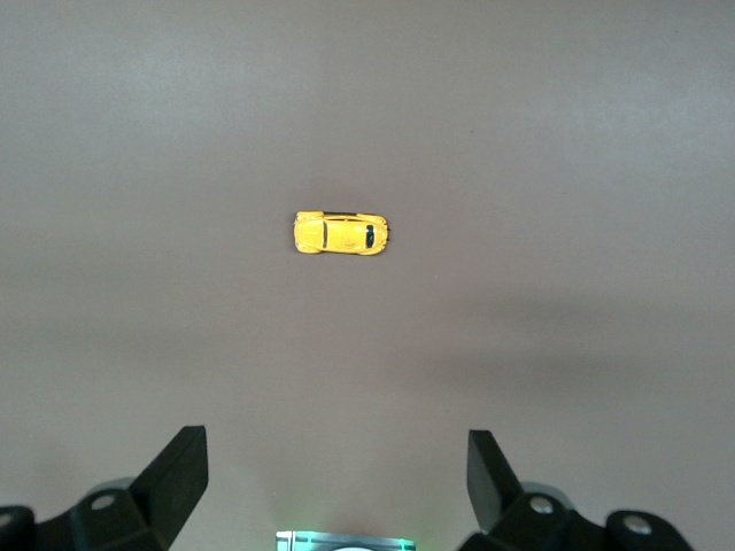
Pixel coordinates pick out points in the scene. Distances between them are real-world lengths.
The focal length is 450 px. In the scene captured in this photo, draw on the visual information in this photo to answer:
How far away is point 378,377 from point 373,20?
1.345 feet

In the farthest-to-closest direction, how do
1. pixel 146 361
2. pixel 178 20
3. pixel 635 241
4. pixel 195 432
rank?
pixel 146 361
pixel 635 241
pixel 178 20
pixel 195 432

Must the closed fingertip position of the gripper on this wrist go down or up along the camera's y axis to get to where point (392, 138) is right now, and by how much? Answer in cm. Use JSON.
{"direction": "up", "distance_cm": 21.5}

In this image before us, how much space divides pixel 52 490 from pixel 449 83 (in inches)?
29.19

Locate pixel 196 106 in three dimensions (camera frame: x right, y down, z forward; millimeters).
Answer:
(-193, -190, 491)

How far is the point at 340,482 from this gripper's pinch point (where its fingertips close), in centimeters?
48.7

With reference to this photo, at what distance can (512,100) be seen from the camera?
0.484m

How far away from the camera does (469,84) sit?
48.1 centimetres

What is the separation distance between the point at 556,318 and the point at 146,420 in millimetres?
542

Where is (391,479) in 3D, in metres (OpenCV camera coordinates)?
(0.028, 0.272, 0.596)

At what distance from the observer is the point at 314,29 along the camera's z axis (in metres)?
0.471

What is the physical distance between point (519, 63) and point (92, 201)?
0.508 metres

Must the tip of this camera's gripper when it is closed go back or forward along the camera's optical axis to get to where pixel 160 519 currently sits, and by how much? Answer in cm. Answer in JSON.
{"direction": "back", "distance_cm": 4.7}

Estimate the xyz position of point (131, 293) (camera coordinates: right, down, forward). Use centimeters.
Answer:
(-29.3, 2.0, 54.2)

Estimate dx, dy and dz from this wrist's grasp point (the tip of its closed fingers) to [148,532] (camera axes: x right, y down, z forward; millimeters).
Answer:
(-38, -4, -67)

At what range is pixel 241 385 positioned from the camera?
22.36 inches

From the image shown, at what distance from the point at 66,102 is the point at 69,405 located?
37.9 cm

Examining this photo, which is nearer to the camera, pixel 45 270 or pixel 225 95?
pixel 225 95

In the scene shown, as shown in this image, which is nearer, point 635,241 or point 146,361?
point 635,241

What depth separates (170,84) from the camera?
1.594ft

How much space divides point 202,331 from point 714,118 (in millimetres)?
639

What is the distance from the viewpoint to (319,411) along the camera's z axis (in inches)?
22.61

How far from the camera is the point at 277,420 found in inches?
22.77

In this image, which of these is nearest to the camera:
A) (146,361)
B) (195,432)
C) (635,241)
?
(195,432)

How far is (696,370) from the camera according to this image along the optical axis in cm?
55.0

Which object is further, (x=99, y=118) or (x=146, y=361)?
(x=146, y=361)

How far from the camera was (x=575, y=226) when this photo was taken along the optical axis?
1.686 ft
